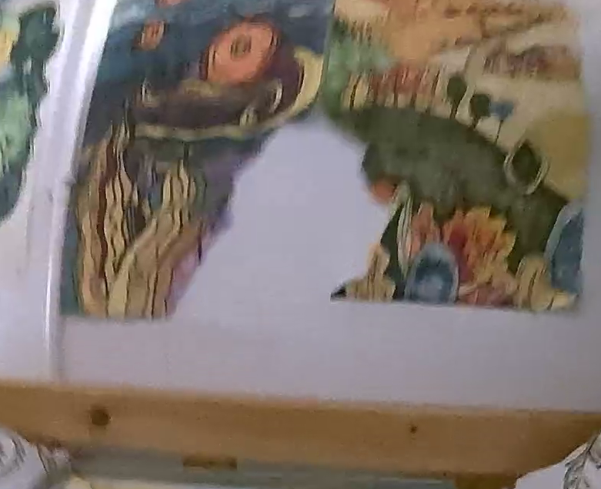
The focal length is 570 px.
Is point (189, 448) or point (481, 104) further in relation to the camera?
point (481, 104)

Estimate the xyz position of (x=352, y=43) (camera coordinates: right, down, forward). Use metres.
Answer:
(0.047, -0.210, 0.571)

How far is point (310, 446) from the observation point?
462 mm

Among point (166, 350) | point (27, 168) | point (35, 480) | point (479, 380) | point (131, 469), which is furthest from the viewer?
point (27, 168)

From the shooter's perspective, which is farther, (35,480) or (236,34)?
(236,34)

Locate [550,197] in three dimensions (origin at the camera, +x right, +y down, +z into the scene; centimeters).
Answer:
(23.9, -5.3, 52.4)

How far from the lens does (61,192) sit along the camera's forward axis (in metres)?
0.596

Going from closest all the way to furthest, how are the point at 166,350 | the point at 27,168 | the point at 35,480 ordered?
1. the point at 35,480
2. the point at 166,350
3. the point at 27,168

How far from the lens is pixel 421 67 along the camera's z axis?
557mm

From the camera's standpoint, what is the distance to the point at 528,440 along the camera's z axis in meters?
0.432

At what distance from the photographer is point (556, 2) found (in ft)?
1.800

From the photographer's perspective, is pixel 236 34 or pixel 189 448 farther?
pixel 236 34

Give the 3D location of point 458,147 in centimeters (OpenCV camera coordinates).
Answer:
(14.9, -9.8, 54.1)

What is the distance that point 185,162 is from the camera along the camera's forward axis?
0.580m

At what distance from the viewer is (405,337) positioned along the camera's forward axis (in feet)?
1.732

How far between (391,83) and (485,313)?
0.245 meters

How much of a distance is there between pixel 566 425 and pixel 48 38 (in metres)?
0.702

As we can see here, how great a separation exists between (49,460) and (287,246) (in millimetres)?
300

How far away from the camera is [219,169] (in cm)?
57.4

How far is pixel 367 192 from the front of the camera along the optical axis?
1.805 ft

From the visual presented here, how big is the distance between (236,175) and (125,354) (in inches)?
8.28

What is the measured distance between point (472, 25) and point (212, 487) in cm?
51.5

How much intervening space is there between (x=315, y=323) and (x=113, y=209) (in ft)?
0.802
